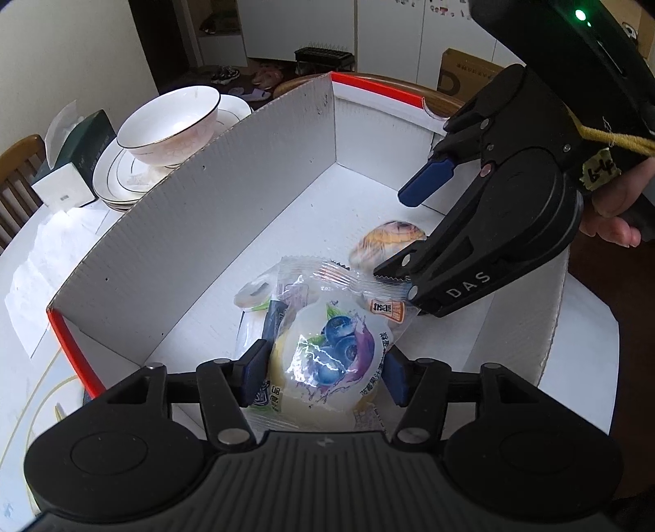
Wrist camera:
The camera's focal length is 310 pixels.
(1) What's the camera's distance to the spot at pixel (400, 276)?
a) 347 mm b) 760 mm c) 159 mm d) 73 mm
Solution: c) 159 mm
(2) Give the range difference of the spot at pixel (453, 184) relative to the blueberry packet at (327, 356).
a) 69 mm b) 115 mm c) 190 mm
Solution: b) 115 mm
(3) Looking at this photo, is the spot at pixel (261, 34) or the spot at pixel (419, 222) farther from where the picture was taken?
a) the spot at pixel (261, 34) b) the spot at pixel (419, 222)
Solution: a) the spot at pixel (261, 34)
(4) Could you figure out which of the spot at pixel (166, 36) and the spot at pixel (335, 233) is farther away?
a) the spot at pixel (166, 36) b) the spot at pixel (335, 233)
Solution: a) the spot at pixel (166, 36)
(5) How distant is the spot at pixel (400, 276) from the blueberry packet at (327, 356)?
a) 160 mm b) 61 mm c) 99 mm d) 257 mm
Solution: b) 61 mm
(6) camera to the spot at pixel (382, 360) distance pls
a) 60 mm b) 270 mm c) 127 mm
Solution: c) 127 mm
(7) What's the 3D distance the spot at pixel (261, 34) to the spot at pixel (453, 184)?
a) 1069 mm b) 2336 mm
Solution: b) 2336 mm
